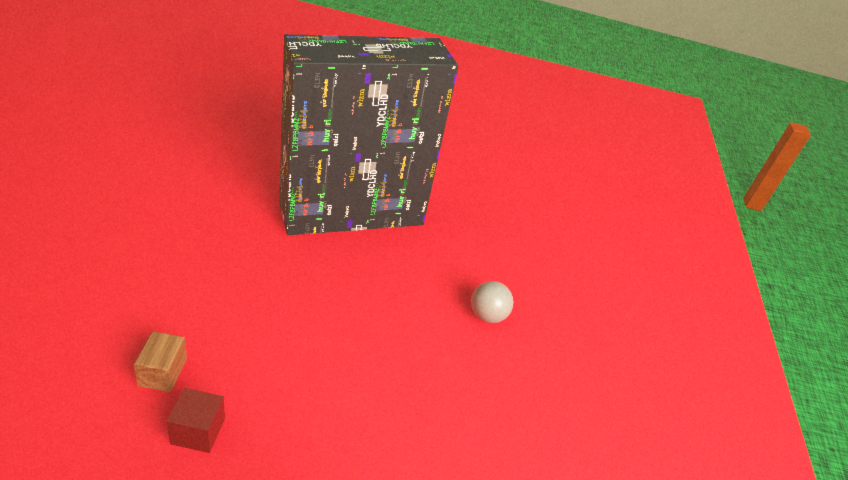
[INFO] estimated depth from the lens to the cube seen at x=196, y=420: 498 mm
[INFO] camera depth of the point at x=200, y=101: 888 mm
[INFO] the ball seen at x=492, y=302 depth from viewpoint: 642 mm
